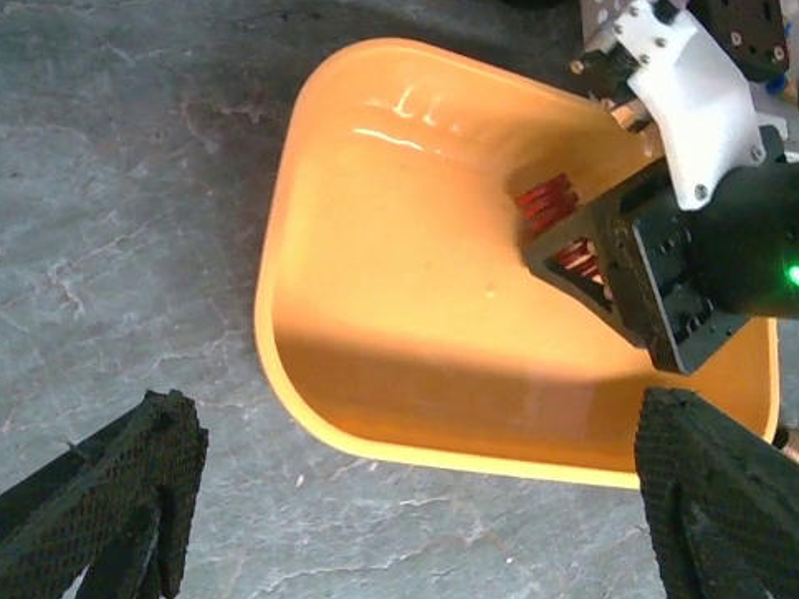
<question>How far away along the pointing direction is the orange tray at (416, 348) from the gripper fingertips, in inches? Tell me briefly.</question>
<answer>7.0 in from the fingertips.</answer>
